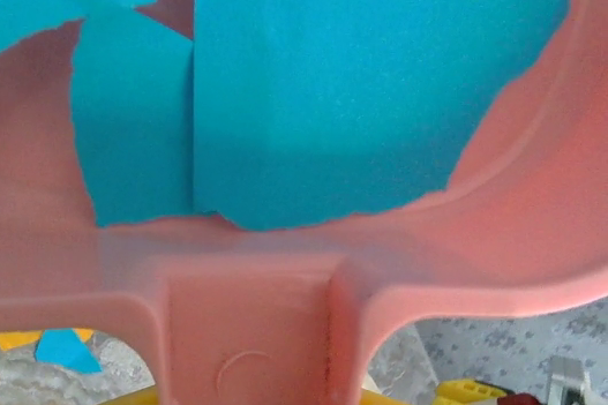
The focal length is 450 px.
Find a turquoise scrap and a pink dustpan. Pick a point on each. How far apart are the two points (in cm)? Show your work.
Turquoise scrap: pixel (60, 347), depth ≈ 40.5 cm
Pink dustpan: pixel (257, 330), depth ≈ 6.1 cm
Gap across the image ≈ 19.0 cm
Depth gap = 40.5 − 6.1 = 34.4 cm
Distance = √(gap across the image² + depth gap²) = √(19.0² + 34.4²) = 39.3 cm
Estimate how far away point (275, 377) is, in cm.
6.2
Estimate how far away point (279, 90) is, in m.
0.073
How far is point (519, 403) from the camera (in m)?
0.403
